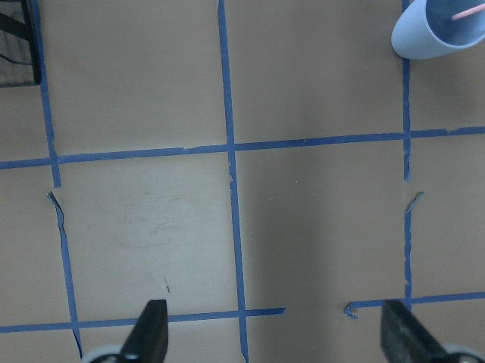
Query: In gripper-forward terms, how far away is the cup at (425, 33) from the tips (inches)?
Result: 9.2 in
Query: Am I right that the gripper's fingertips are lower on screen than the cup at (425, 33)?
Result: yes
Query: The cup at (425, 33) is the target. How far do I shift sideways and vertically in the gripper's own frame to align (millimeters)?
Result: 177 mm right, then 191 mm up
